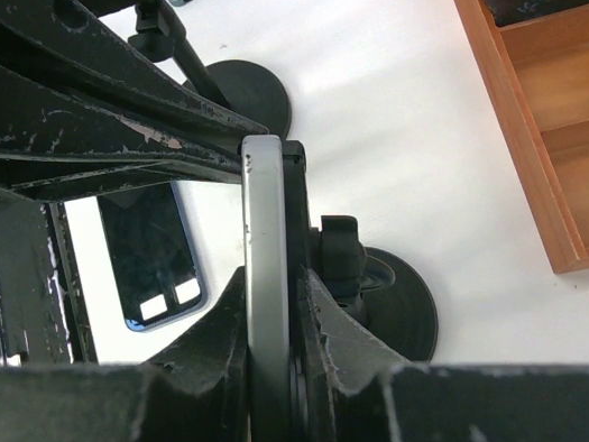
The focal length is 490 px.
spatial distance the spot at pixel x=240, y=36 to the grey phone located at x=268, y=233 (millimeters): 409
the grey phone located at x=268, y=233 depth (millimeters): 90
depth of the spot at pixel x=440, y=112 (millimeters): 393
